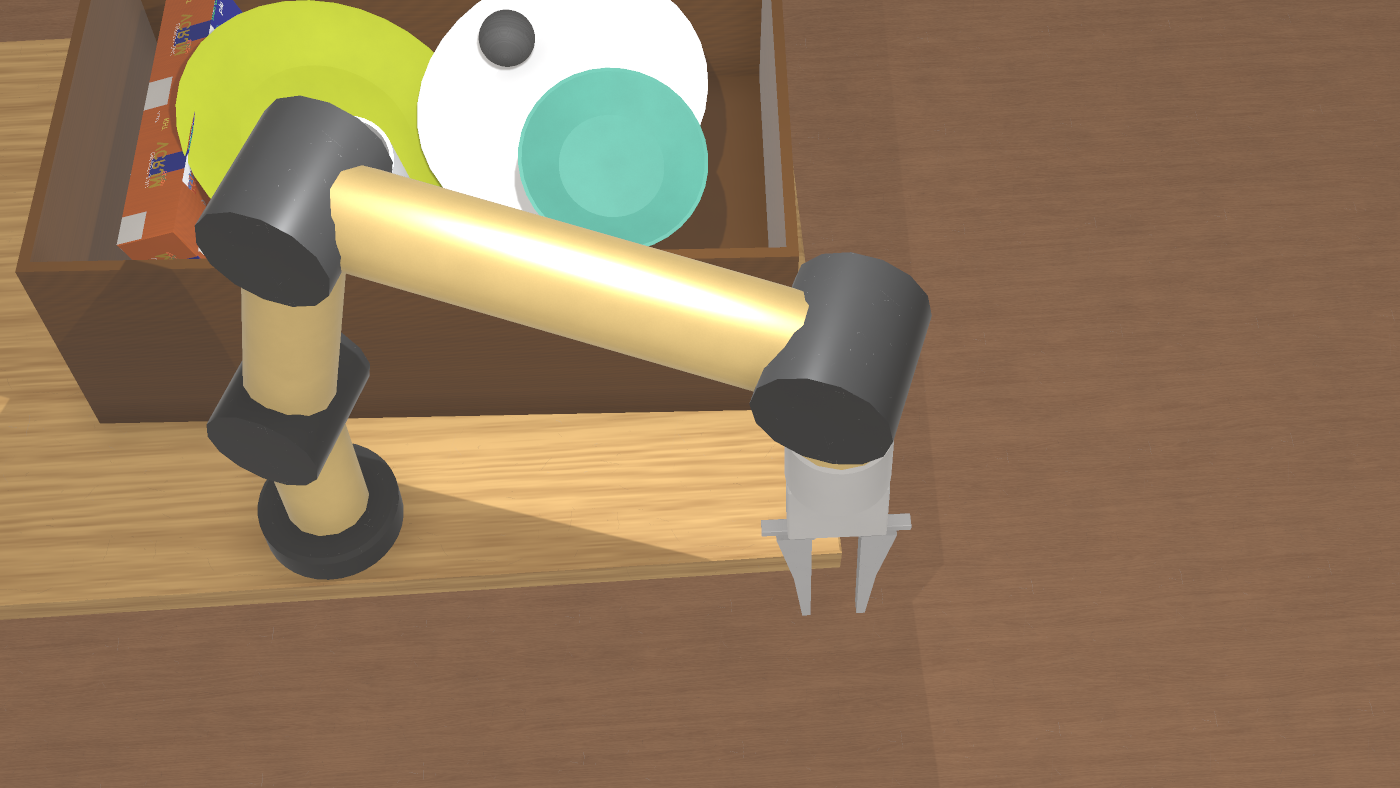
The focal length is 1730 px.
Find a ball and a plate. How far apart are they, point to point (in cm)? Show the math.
Ball: at (506, 38), depth ≈ 149.2 cm
Plate: at (614, 155), depth ≈ 144.5 cm
Gap in the image plane ≈ 14.3 cm
Depth gap = 149.2 - 144.5 = 4.7 cm
Distance = √(gap in the image plane² + depth gap²) = √(14.3² + 4.7²) = 15.1 cm
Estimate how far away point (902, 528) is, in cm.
120.4
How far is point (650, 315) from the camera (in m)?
1.030
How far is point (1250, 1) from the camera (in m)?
3.074
